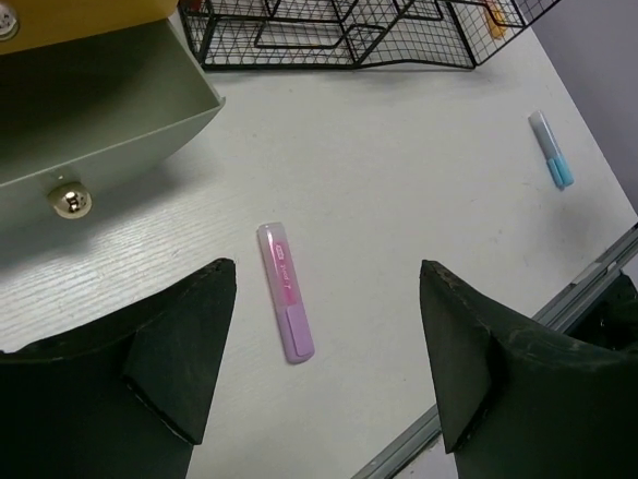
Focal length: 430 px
Give the along-axis distance from the fingertip plane to the shiny gold ball knob @ (x=71, y=200).
A: 18.6 cm
B: 8.8 cm
B: 8.8 cm
gripper to the shiny gold ball knob @ (x=71, y=200): go left or go right?
A: left
B: right
A: left
